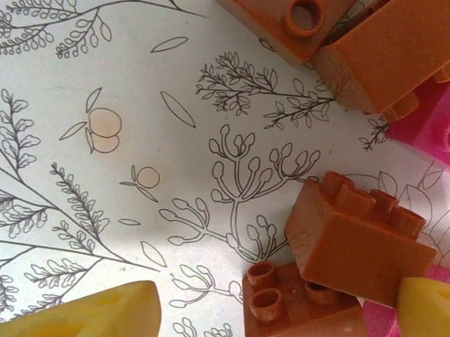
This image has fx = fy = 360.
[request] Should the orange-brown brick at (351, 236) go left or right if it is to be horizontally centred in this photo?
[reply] Left
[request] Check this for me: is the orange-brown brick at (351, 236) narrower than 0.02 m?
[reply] No
